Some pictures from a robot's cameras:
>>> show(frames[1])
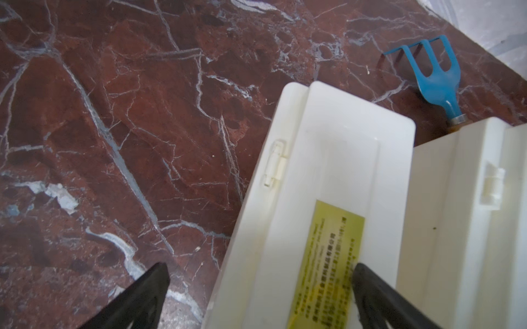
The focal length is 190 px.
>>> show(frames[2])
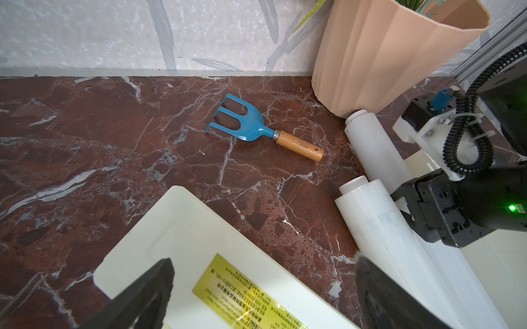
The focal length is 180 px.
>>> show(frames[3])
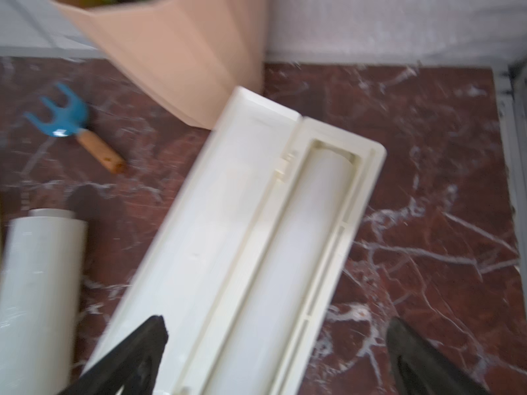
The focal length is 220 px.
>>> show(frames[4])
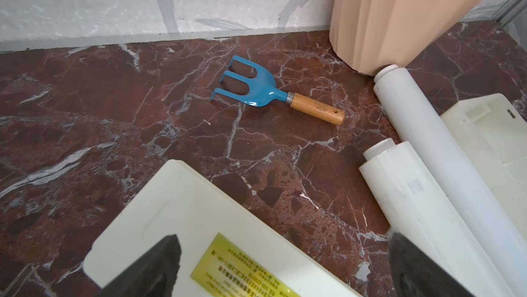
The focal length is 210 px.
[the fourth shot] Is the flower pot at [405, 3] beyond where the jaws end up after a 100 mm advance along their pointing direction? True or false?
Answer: True
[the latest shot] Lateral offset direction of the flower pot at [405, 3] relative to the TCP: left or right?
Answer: Right
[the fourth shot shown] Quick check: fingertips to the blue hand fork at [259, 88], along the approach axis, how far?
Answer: Around 234 mm
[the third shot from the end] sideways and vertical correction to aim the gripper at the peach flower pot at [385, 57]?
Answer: Right 165 mm, up 96 mm
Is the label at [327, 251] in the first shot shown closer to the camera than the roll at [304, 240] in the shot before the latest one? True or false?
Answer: True
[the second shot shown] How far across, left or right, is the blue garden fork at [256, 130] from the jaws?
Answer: Left 9 mm
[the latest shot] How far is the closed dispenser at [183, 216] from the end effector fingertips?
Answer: Around 97 mm
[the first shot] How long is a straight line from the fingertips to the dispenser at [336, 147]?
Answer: Around 77 mm
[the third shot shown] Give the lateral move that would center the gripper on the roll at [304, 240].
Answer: Right 30 mm
